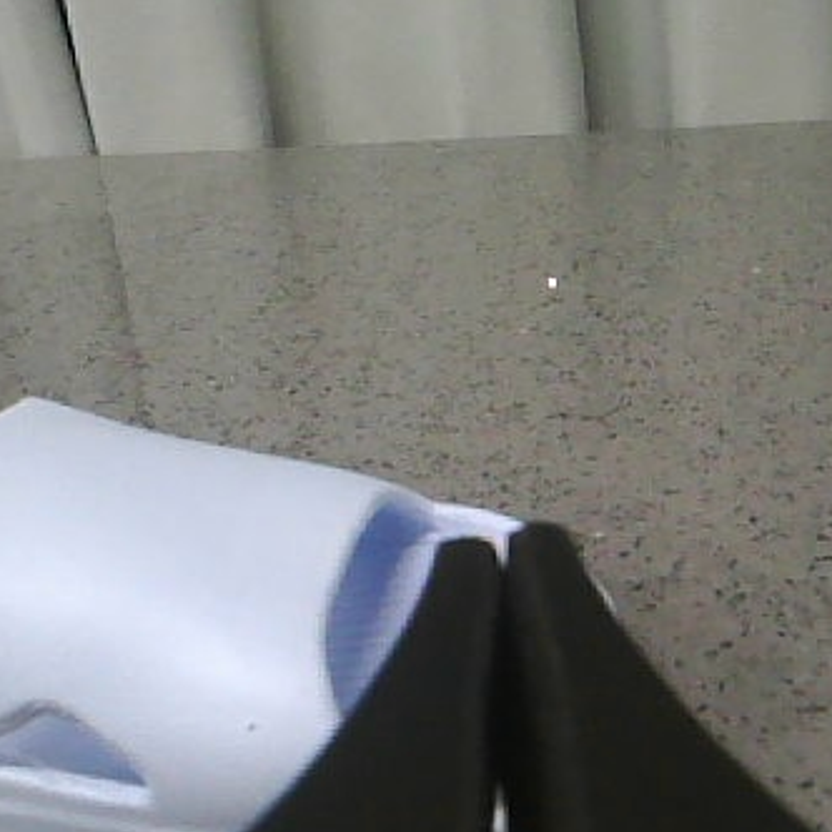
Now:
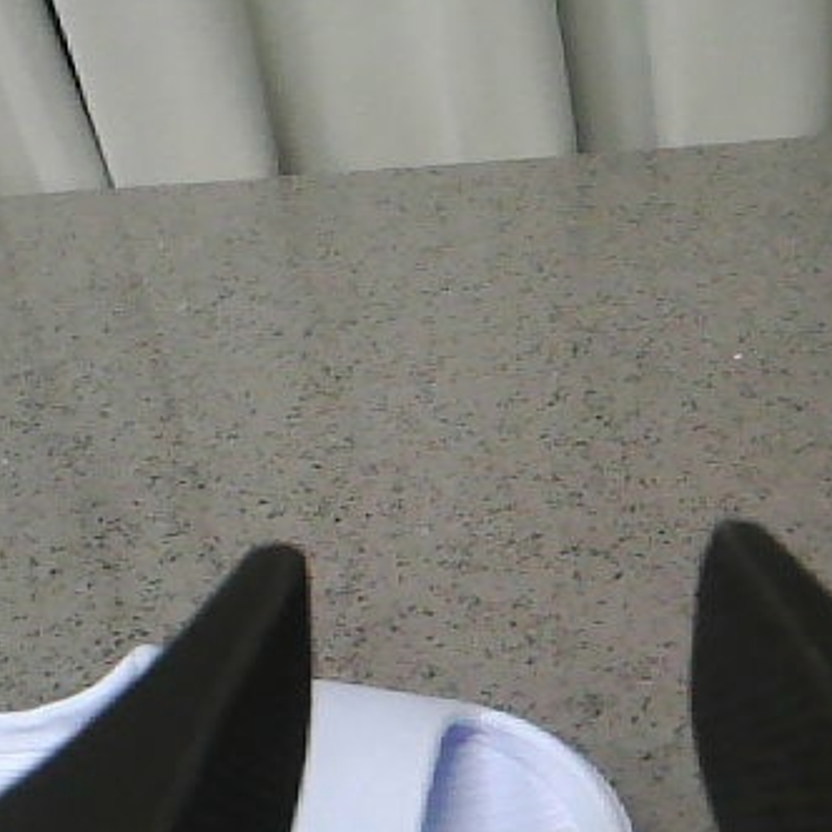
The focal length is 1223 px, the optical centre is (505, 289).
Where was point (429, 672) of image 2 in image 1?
hidden
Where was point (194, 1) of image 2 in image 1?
out of view
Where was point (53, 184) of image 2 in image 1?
[37, 153]
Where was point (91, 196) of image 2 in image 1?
[73, 160]
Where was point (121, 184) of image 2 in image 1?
[107, 152]
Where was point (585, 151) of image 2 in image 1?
[596, 128]
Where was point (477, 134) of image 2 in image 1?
[483, 110]
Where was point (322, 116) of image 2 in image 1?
[322, 95]
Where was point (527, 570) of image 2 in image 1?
[502, 437]
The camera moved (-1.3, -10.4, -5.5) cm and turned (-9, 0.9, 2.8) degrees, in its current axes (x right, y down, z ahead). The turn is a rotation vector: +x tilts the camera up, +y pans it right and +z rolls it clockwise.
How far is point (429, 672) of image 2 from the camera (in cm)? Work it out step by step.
Same point in image 1: hidden, so can't triangulate
Estimated depth ≈ 36.6 cm
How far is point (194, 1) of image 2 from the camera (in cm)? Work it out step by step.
Same point in image 1: out of view, so can't triangulate
Estimated depth ≈ 63.0 cm
